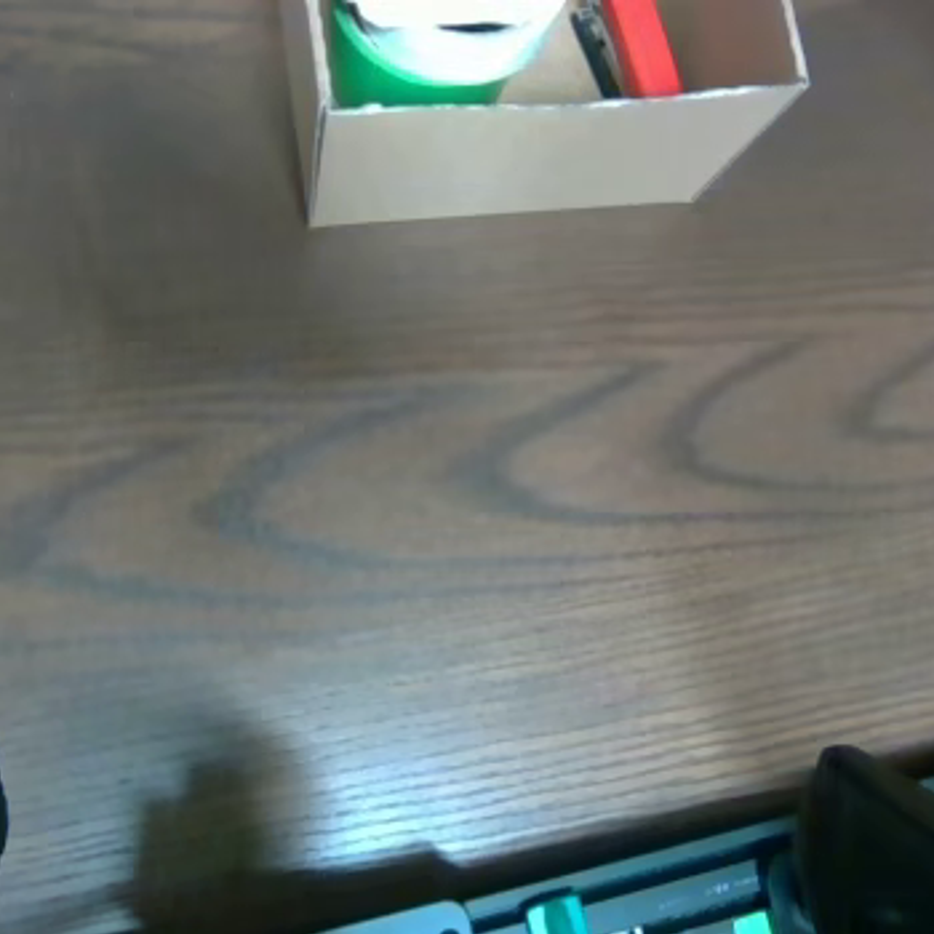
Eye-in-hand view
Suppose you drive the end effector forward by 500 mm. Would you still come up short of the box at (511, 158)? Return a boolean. false
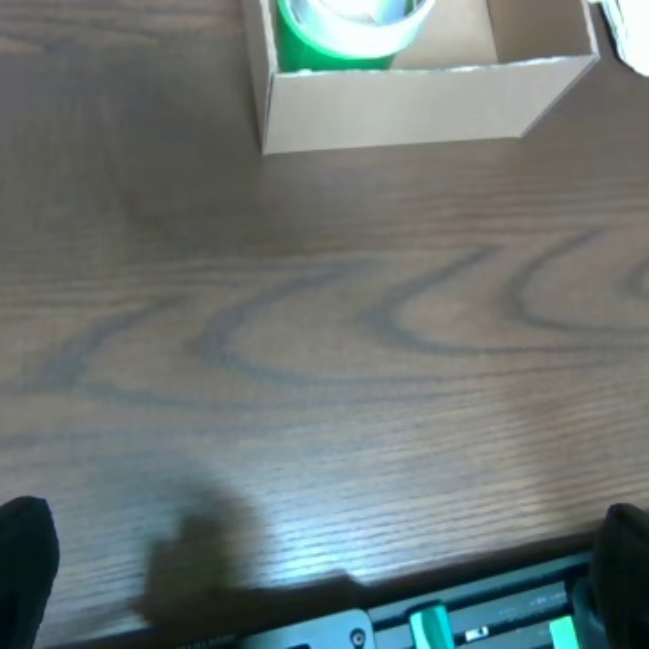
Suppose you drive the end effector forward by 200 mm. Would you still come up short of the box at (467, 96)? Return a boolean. true
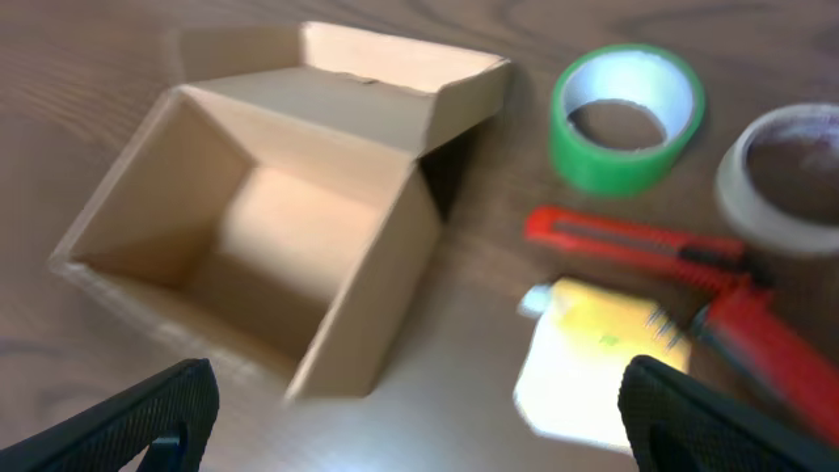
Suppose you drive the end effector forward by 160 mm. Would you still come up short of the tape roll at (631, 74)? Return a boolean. true
